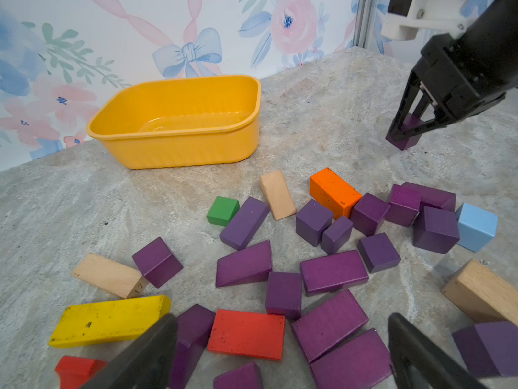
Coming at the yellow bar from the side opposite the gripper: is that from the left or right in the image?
Left.
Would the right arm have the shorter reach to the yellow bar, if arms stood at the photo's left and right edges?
No.
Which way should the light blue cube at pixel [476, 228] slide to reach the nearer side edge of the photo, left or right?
Right.
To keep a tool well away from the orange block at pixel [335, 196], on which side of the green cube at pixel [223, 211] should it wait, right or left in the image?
Left.
